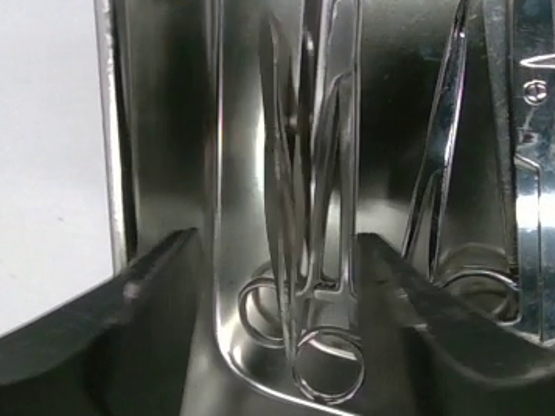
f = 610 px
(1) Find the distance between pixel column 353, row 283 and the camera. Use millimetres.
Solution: 179
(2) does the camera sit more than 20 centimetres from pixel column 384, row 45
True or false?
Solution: false
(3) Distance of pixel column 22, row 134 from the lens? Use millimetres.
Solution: 204
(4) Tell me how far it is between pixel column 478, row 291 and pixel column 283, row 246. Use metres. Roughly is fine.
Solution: 0.06
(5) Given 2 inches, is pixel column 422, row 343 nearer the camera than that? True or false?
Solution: false
